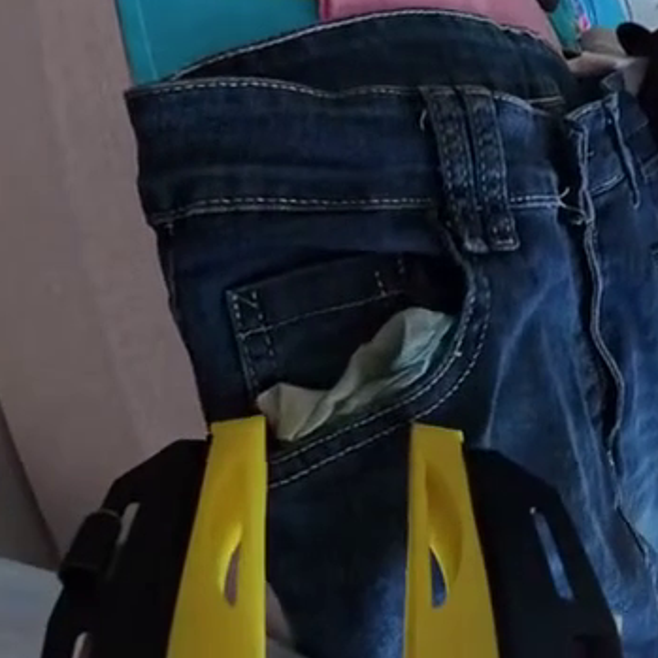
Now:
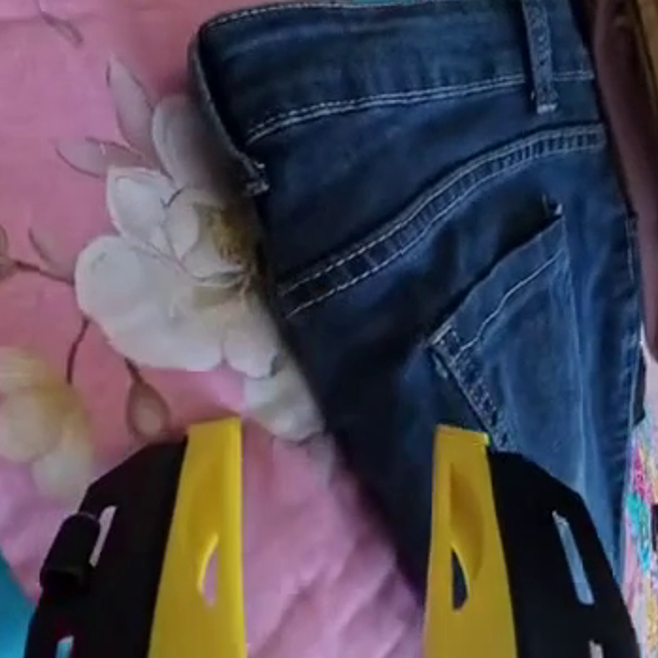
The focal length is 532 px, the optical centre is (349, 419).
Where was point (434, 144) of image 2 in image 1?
moved
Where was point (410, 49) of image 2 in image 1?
moved
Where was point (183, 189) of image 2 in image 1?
hidden
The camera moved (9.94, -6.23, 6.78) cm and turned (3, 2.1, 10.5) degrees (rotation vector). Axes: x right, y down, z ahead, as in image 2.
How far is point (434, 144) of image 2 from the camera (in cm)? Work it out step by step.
Match in image 1: it moved, so can't triangulate
Depth: about 18.4 cm
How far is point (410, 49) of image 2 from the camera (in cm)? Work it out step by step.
Match in image 1: it moved, so can't triangulate
Depth: about 16.9 cm
